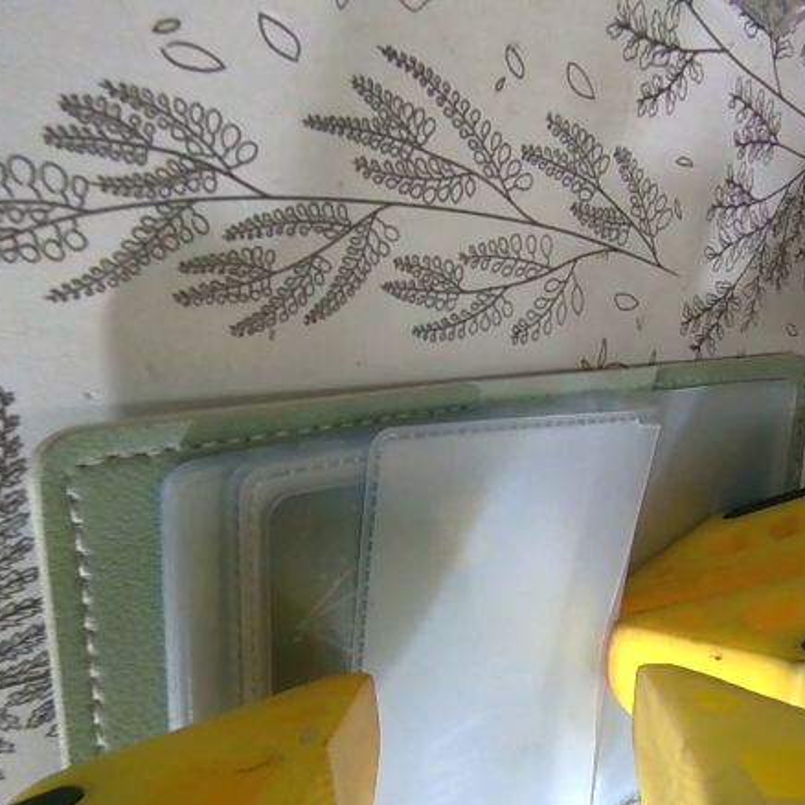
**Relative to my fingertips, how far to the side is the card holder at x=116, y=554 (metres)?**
left by 0.045

